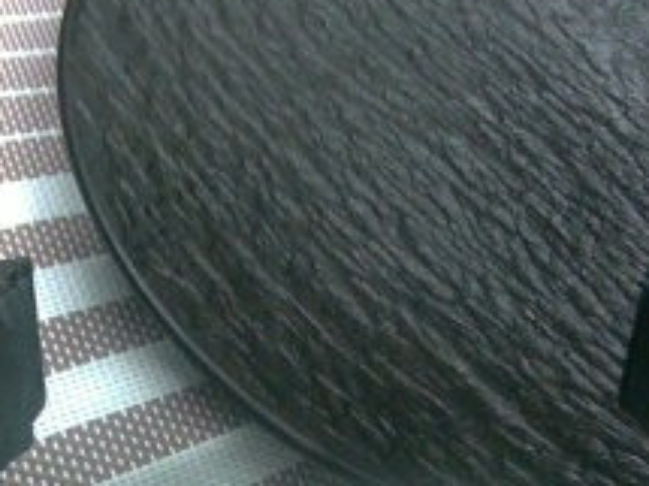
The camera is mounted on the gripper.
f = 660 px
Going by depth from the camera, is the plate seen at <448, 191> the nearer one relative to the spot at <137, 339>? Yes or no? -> No.
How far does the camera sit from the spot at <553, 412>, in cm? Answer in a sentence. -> The spot at <553, 412> is at a depth of 14.1 cm.
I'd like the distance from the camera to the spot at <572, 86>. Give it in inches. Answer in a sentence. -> The range from the camera to the spot at <572, 86> is 8.2 in.
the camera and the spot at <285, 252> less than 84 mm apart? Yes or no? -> No.
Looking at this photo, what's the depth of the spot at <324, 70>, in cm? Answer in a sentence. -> The spot at <324, 70> lies at roughly 17.5 cm from the camera.
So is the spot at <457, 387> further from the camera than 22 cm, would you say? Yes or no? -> No.
